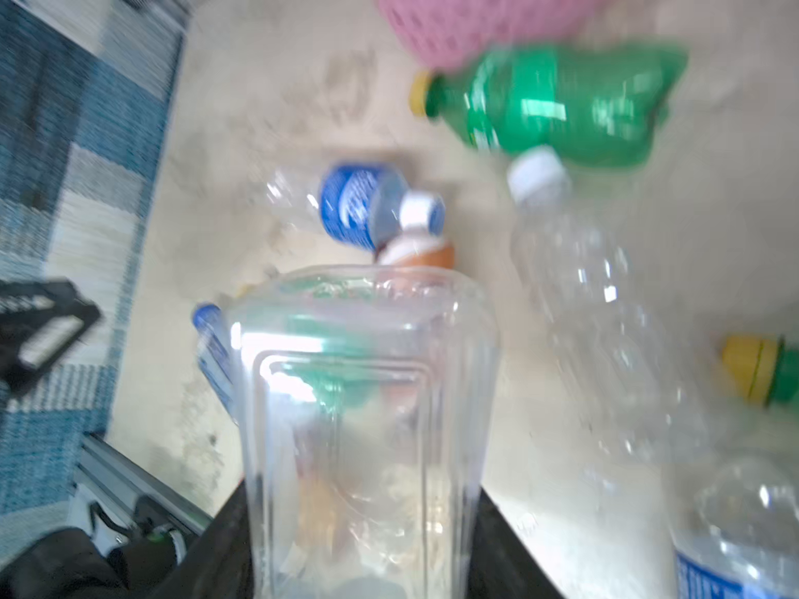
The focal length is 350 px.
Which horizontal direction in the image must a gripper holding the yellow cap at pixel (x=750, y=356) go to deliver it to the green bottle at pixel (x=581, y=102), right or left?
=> left
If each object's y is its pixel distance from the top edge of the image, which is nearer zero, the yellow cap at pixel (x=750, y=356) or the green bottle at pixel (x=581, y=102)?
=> the green bottle
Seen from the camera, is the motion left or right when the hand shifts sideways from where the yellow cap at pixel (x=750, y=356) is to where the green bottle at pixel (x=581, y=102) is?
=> left
